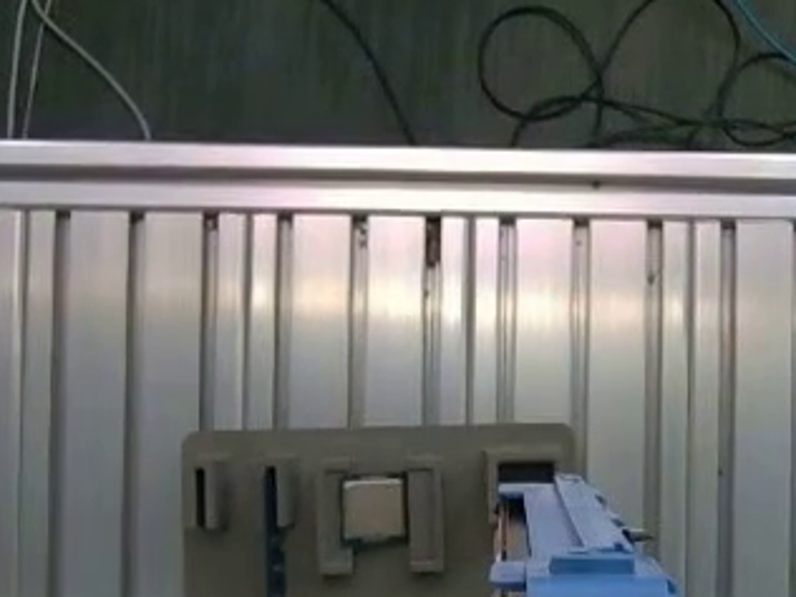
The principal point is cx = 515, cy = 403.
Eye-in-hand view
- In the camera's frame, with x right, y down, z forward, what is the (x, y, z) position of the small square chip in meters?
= -0.072, 0.055, 0.520
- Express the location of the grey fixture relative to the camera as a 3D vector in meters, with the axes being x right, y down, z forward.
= -0.113, 0.075, 0.523
